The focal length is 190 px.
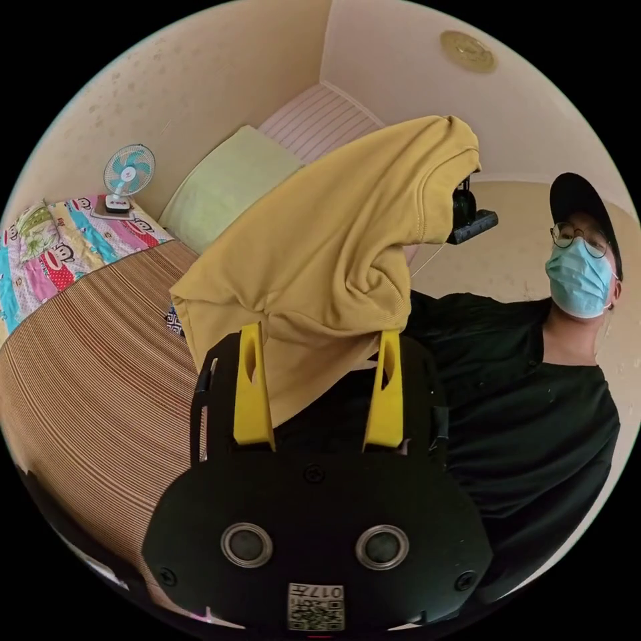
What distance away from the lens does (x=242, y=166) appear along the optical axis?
1308mm

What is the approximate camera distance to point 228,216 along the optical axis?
146.1 cm

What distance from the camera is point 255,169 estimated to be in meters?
1.357

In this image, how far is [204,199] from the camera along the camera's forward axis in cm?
132.5

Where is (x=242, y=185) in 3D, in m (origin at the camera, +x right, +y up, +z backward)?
(-0.784, 1.348, -1.382)

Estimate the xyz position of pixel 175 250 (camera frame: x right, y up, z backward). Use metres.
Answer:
(-0.817, 0.423, -0.788)

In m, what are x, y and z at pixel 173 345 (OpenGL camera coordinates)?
(-0.516, -0.061, -0.519)

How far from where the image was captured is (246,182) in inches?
54.45

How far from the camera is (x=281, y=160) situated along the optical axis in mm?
1387

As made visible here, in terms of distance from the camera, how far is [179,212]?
129.1 centimetres

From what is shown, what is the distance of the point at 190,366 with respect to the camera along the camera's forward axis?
53.1cm

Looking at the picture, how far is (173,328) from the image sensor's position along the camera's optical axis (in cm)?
53.9
